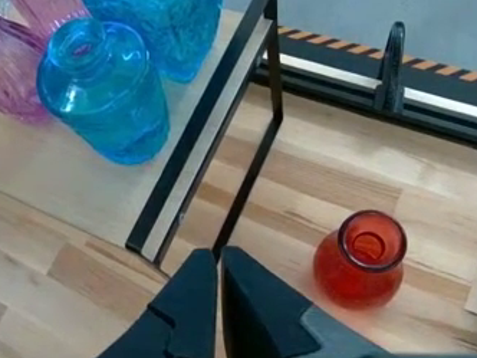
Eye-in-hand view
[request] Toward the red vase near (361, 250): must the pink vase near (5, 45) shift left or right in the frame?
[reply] right
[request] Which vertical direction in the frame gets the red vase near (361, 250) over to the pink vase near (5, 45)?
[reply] up
